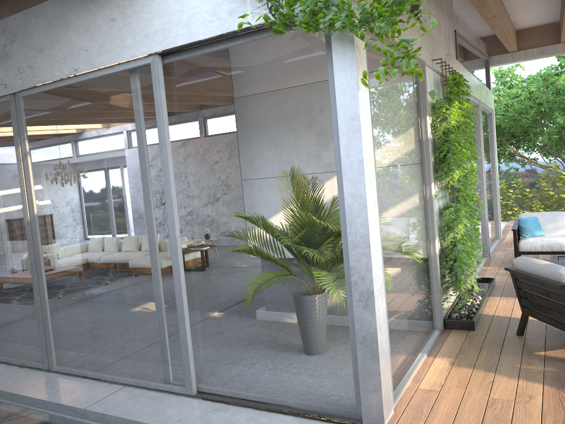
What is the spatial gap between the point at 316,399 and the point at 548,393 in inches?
63.8

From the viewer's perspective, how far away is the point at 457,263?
495cm

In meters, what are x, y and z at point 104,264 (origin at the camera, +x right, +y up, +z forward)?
(-1.57, -0.46, 4.32)

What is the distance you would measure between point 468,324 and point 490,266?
10.4 ft

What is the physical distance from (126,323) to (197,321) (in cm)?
74

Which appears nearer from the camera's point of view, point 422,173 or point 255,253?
point 255,253

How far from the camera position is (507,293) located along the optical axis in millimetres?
6037

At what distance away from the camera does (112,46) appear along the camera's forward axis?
3979 millimetres

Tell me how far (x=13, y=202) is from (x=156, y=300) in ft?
6.58

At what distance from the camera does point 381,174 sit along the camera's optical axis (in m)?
3.54

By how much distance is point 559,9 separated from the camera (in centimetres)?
808

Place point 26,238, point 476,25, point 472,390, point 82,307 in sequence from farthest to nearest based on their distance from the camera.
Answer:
1. point 476,25
2. point 26,238
3. point 82,307
4. point 472,390

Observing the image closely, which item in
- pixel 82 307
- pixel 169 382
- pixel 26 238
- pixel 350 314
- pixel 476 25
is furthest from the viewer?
pixel 476 25

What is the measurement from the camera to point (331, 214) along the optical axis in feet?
10.8

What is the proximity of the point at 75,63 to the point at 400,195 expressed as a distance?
2.97 m

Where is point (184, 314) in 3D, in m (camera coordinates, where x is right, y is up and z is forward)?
(-0.78, -0.82, 3.91)

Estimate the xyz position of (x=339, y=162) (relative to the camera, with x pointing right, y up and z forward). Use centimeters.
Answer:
(37, 33, 323)

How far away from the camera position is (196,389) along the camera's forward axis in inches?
157

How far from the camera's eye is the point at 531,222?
7.64m

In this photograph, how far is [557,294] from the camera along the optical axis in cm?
394

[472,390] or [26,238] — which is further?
[26,238]

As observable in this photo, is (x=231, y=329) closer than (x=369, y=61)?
No

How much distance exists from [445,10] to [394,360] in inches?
173
